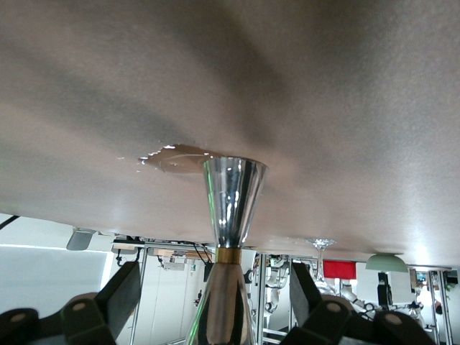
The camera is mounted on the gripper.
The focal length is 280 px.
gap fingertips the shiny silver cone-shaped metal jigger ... 1 inch
